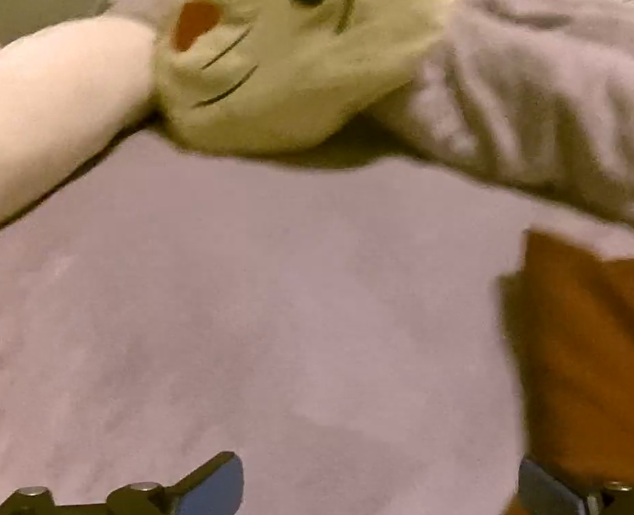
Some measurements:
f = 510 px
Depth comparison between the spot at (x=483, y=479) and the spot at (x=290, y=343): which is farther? It would be the spot at (x=290, y=343).
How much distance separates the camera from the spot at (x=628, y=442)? Approximately 19.2 cm.
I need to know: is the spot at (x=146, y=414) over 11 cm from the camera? yes
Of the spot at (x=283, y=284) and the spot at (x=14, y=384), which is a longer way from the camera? The spot at (x=283, y=284), it's more distant.
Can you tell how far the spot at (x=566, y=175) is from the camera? The camera is 38.7 cm from the spot at (x=566, y=175).
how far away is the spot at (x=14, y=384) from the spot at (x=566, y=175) About 42.2 cm, straight-line.
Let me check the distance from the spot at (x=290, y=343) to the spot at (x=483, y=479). roughly 12.0 cm
